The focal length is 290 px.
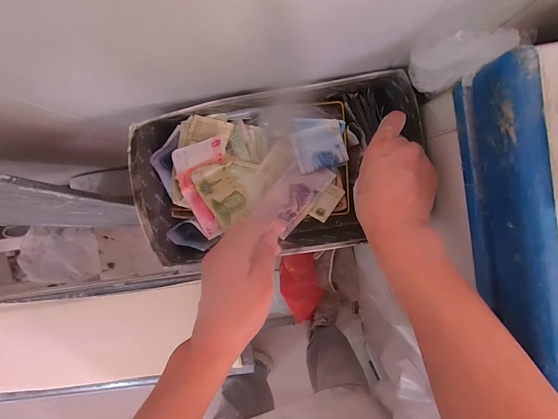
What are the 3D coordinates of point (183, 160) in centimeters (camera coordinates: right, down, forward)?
(-12.7, -6.5, 38.6)

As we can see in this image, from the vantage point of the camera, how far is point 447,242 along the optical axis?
0.34 meters

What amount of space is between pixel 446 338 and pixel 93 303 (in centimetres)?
79.6

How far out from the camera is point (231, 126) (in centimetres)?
42.5

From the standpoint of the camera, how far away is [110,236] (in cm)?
115.5

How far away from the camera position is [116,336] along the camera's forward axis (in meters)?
0.77

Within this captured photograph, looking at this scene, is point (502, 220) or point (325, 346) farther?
point (325, 346)

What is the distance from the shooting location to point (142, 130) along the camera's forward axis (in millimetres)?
384

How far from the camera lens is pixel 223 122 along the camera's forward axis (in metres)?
0.41

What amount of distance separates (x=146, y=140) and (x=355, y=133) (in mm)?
288

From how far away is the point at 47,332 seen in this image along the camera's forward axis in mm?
767

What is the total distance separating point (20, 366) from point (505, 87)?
115.0 centimetres

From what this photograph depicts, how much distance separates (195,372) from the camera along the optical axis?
254mm

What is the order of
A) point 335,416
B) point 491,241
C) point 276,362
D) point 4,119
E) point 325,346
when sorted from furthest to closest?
point 276,362
point 325,346
point 335,416
point 4,119
point 491,241

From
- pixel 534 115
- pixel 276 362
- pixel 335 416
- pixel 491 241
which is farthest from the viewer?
pixel 276 362

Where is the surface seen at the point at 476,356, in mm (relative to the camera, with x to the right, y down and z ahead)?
(149, 111, 220)

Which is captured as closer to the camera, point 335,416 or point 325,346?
point 335,416

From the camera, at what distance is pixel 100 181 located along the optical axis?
822mm

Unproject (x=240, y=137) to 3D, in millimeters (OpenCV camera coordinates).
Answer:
(-59, -110, 446)

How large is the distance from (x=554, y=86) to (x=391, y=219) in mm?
151

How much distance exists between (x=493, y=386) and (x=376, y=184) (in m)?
0.18

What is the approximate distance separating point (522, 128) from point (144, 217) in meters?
0.40
